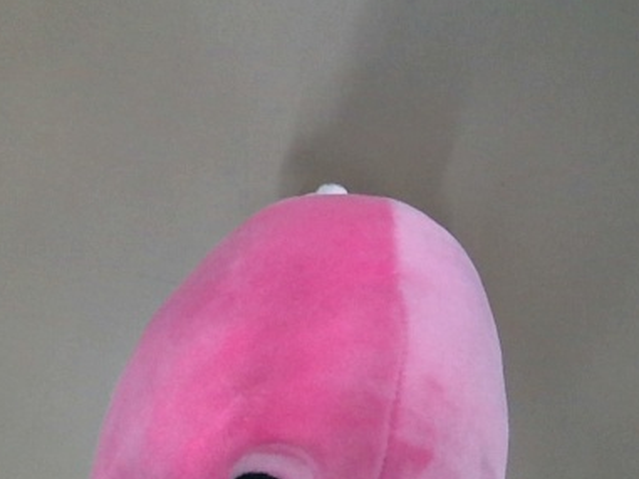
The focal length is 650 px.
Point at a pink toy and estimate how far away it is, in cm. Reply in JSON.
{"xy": [322, 355], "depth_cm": 18.7}
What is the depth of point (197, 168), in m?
0.525
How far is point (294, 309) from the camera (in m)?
0.203
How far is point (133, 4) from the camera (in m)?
0.483
